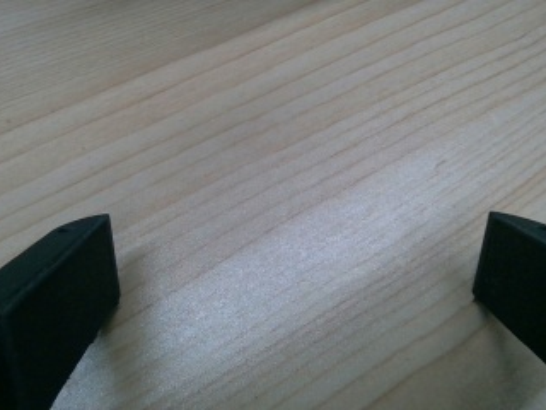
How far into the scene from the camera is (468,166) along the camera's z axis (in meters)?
0.117

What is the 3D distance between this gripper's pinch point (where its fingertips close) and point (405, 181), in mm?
38

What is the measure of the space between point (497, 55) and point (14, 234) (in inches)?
6.76

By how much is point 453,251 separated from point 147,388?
0.087 metres

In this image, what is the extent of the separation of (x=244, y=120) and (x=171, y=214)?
0.128 feet

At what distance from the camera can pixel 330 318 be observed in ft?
0.312

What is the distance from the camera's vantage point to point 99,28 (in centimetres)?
14.1

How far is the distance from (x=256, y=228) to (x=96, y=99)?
73 millimetres

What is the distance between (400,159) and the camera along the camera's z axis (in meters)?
0.118

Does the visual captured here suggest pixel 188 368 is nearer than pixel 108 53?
Yes

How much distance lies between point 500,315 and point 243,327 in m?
0.058

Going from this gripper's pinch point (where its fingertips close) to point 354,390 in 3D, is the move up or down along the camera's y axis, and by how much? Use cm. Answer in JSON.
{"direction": "down", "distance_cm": 3.6}

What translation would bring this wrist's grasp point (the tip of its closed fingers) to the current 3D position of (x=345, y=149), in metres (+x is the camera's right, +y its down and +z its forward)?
(0.018, -0.025, 0.003)

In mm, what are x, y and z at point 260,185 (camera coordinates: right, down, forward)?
(-4, -6, 110)

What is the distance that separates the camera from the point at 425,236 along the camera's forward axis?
107 mm

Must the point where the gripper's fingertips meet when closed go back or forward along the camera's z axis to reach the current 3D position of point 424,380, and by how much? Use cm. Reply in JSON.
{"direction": "back", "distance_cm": 2.5}

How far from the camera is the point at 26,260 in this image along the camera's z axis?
0.063 meters

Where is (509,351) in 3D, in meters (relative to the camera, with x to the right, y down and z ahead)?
(0.052, 0.032, 0.083)

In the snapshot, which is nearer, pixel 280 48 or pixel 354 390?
pixel 354 390

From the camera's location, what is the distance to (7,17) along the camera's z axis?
146 mm

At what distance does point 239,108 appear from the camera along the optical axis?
12.3 centimetres

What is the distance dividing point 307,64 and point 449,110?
0.051 meters

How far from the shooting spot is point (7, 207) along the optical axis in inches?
4.15

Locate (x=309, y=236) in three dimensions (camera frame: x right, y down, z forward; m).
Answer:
(0.010, 0.009, 0.105)

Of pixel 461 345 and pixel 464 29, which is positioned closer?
pixel 461 345
